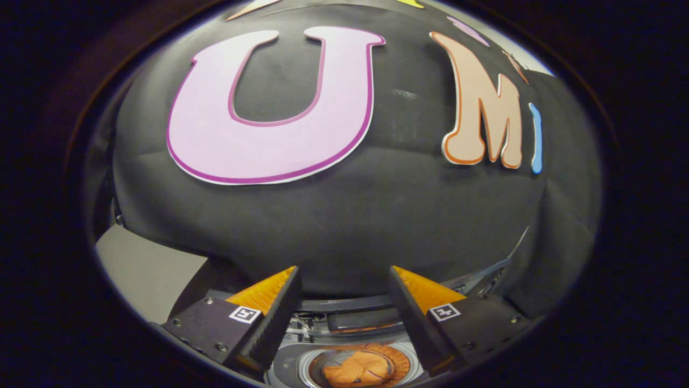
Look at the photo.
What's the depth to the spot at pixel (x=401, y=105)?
approximately 7 inches
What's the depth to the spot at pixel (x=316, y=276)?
approximately 9 inches
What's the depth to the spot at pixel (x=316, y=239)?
approximately 8 inches
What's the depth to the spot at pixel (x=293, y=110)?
approximately 6 inches
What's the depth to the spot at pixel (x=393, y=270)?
approximately 5 inches
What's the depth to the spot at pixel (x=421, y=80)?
approximately 7 inches
